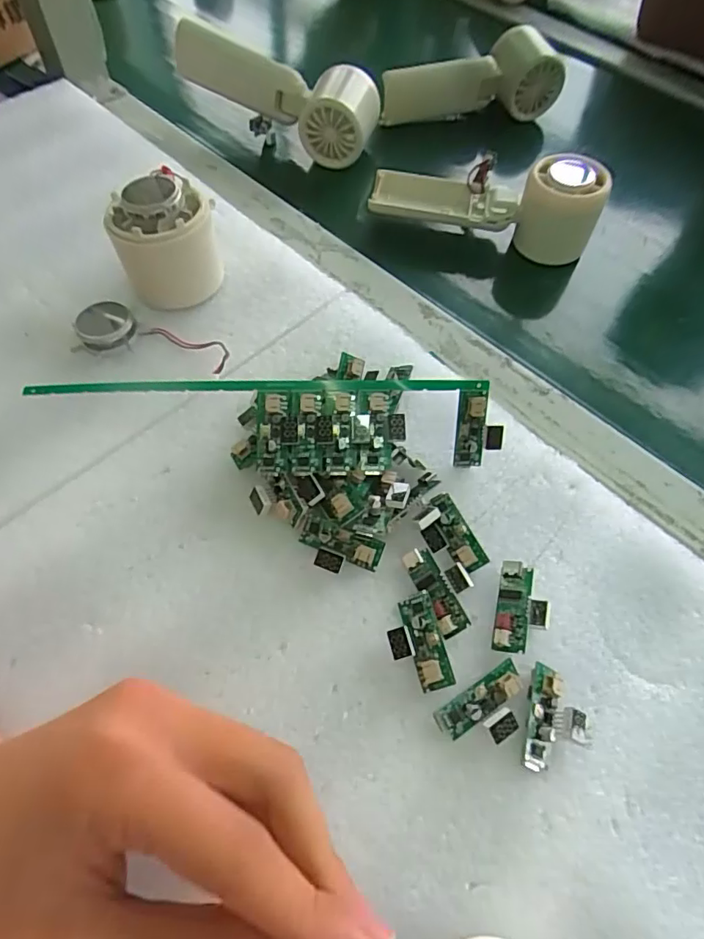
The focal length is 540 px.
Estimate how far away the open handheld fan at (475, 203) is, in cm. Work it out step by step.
Opposite edges: (377, 170), (590, 235)
True size ~ 16.1 cm
Size in pixels = sqrt((590 - 377)**2 + (235 - 170)**2) = 223 px
Depth = focal length * true size / size in pixels = 540 * 16.1 / 223 = 39.0 cm
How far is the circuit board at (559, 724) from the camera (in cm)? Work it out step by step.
Opposite edges: (545, 665), (534, 772)
True size ~ 4.3 cm
Size in pixels = sqrt((545 - 534)**2 + (772 - 665)**2) = 108 px
Depth = focal length * true size / size in pixels = 540 * 4.3 / 108 = 21.5 cm
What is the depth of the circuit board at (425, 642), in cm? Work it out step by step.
Opposite edges: (403, 600), (434, 691)
True size ~ 4.0 cm
Size in pixels = sqrt((434 - 403)**2 + (691 - 600)**2) = 96 px
Depth = focal length * true size / size in pixels = 540 * 4.0 / 96 = 22.5 cm
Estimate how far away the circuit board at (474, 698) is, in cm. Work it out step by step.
Opposite edges: (440, 730), (518, 673)
True size ~ 3.8 cm
Size in pixels = sqrt((518 - 440)**2 + (730 - 673)**2) = 97 px
Depth = focal length * true size / size in pixels = 540 * 3.8 / 97 = 21.2 cm
